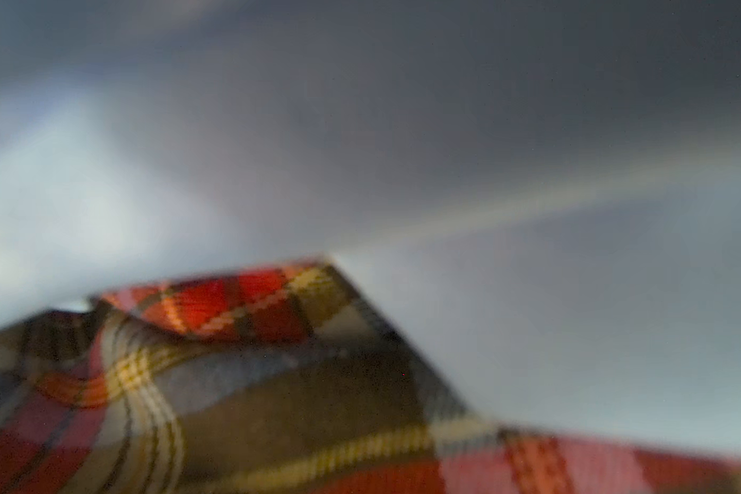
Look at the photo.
- Say how far the tool tip is from the cloth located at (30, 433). (in millimeters)
- Approx. 67 millimeters.
